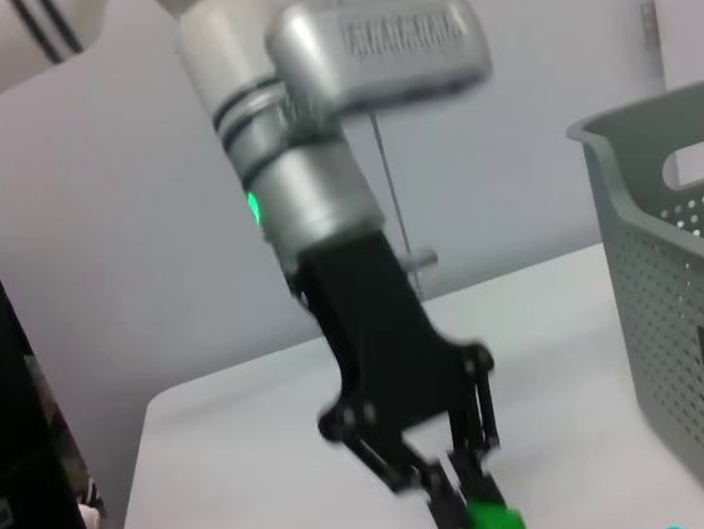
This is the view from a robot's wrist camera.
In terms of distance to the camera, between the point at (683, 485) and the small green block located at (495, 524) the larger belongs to the point at (683, 485).
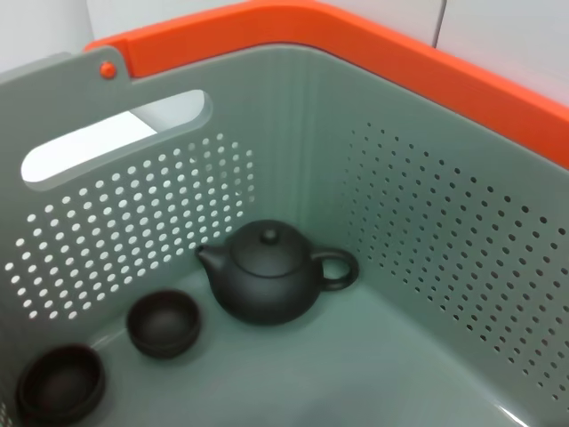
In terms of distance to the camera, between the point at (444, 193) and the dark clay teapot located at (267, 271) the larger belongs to the dark clay teapot located at (267, 271).
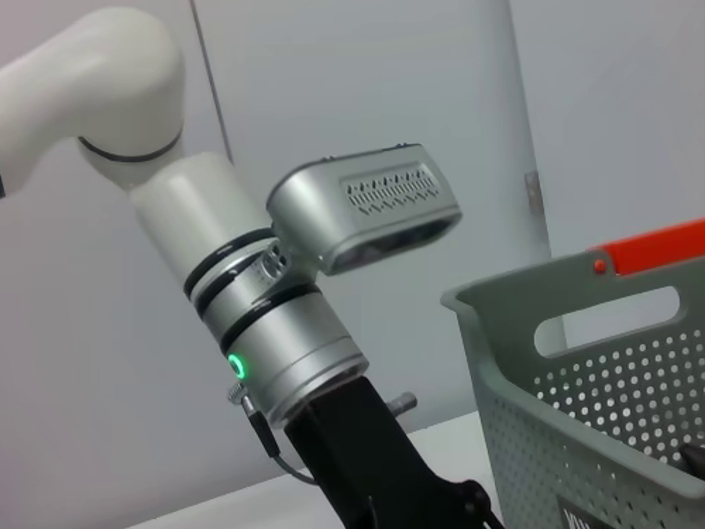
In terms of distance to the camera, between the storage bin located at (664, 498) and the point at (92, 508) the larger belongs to the point at (92, 508).
